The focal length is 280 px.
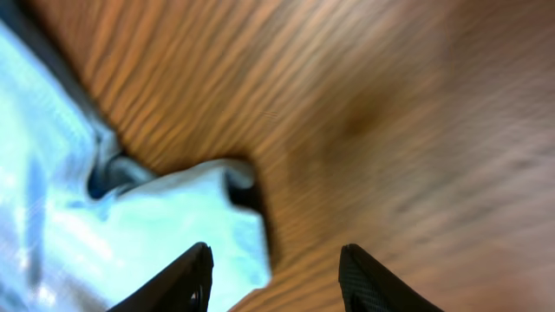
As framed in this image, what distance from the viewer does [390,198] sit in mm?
125

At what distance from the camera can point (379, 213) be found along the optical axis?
0.432 feet

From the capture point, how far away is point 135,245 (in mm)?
234

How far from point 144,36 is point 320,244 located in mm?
140

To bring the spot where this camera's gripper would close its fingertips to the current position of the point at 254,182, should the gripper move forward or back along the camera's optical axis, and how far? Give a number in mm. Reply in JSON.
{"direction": "forward", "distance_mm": 58}

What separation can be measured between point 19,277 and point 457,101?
638 mm

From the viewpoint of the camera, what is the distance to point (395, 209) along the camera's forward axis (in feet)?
0.42

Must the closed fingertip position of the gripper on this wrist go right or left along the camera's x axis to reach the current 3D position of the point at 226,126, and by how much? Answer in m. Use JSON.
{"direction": "left", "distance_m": 0.024}

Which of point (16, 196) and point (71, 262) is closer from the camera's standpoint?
point (16, 196)

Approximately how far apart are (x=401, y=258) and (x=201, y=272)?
10.3 centimetres

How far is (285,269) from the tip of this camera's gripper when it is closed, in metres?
0.09

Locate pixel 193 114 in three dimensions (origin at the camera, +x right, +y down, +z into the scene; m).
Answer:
(-0.042, -0.021, 0.145)

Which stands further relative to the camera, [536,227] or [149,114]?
[149,114]

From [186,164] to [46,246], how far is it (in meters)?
0.30

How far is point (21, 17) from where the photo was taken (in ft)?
0.50

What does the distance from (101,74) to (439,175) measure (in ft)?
0.58

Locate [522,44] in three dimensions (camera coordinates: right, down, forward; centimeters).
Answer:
(7.4, -3.3, 8.3)

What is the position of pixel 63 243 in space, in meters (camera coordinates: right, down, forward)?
(-0.234, 0.099, 0.309)

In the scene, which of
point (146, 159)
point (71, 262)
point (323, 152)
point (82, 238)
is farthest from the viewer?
point (71, 262)

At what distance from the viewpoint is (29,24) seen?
155 mm

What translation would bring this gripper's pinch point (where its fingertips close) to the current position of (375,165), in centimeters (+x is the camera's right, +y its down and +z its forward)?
(4.3, -3.0, 2.6)

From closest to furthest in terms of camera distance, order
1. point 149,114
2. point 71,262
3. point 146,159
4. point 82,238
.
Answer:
point 149,114 → point 146,159 → point 82,238 → point 71,262

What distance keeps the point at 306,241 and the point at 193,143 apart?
8.4 centimetres

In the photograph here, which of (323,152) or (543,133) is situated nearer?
(543,133)

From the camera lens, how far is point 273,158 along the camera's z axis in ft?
0.46

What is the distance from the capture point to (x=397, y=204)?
0.411 feet

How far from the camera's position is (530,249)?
0.11 meters
